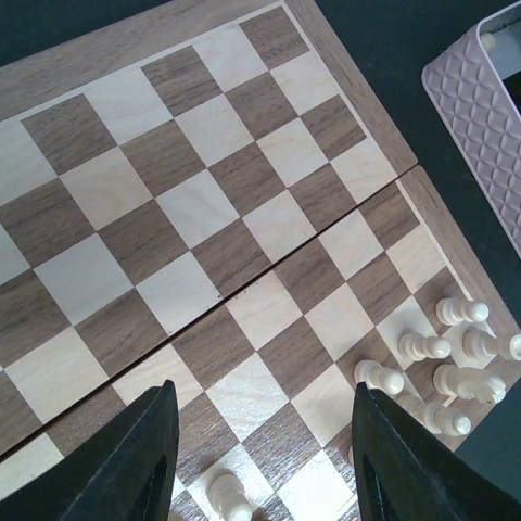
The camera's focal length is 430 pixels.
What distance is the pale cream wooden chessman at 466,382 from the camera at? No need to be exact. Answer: I'd estimate 21 cm.
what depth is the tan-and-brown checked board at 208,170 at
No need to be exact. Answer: Depth: 21 cm.
